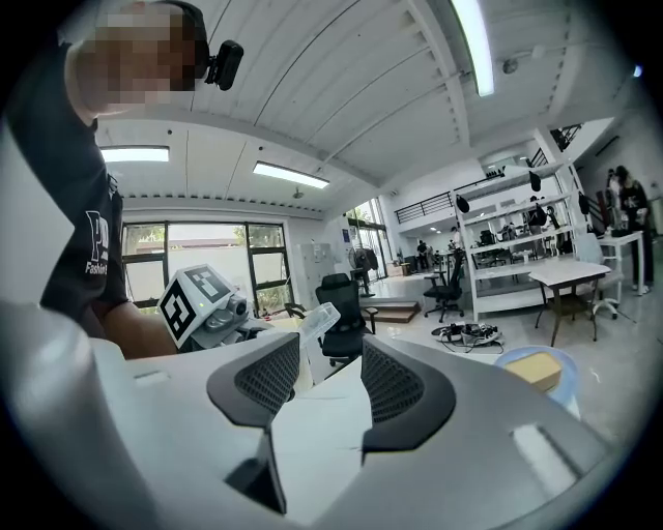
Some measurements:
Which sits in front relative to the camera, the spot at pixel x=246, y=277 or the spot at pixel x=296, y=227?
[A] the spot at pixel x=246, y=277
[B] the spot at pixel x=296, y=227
A
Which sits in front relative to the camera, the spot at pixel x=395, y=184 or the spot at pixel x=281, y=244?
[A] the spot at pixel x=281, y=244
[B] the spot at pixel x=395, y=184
B
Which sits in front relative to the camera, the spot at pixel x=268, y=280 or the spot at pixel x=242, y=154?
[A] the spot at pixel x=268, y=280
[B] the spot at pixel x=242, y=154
B
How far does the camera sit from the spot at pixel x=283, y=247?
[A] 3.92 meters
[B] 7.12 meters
A
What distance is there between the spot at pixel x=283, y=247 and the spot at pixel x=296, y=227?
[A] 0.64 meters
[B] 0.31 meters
A
